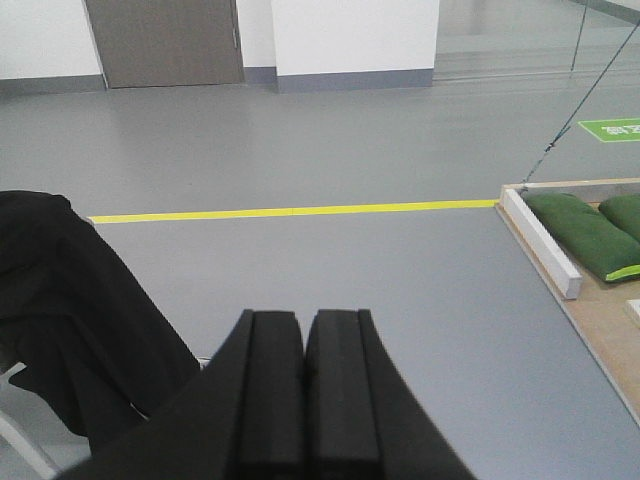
<question>Find the distance between the point at (171, 17) and the camera.
(1) 0.96m
(2) 0.52m
(3) 1.75m
(4) 3.19m</question>
<answer>4</answer>
<question>The point at (606, 152) or the point at (465, 380), which one's closer?
(1) the point at (606, 152)
(2) the point at (465, 380)</question>
<answer>2</answer>
<question>For this image, determine the depth of the point at (424, 49).
(1) 3.01m
(2) 1.60m</question>
<answer>1</answer>
